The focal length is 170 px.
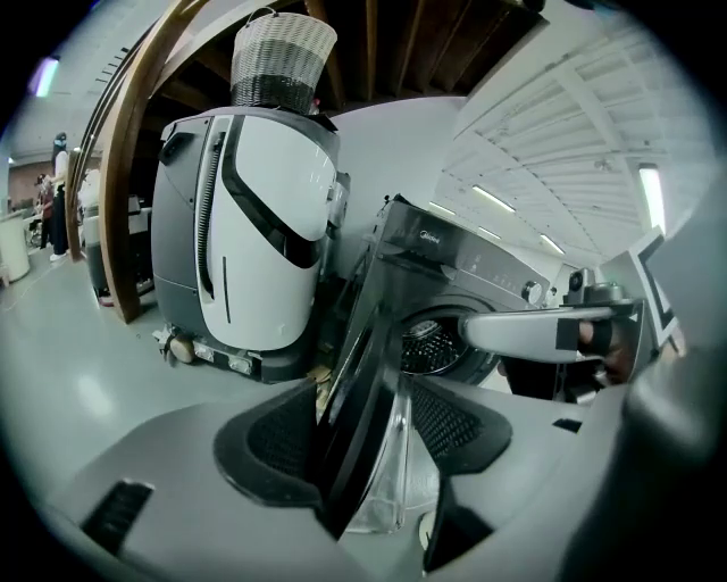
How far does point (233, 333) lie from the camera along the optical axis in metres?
0.529

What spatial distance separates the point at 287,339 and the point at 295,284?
9.67 inches

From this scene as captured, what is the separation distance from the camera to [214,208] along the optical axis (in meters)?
0.372

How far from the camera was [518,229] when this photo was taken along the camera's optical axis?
3.961 m

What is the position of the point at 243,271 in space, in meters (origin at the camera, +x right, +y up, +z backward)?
(-0.367, 0.069, -0.460)

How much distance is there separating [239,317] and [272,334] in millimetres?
138

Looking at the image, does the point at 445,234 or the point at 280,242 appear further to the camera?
the point at 280,242

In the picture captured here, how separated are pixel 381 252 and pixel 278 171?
370 millimetres

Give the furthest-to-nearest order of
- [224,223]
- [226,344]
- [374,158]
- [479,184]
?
[479,184]
[374,158]
[226,344]
[224,223]

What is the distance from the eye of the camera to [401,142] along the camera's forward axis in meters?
1.358

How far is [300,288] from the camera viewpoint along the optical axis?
60.8 cm

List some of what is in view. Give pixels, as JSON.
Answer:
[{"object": "woven basket", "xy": [282, 57]}]

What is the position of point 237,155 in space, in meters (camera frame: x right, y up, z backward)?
(-0.348, 0.384, -0.332)

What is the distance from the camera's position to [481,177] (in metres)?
2.785

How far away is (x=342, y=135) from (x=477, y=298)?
1847 mm

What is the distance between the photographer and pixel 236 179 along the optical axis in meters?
0.359

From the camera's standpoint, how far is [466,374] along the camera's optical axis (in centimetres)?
55.7

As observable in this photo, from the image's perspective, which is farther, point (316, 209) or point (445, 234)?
point (316, 209)
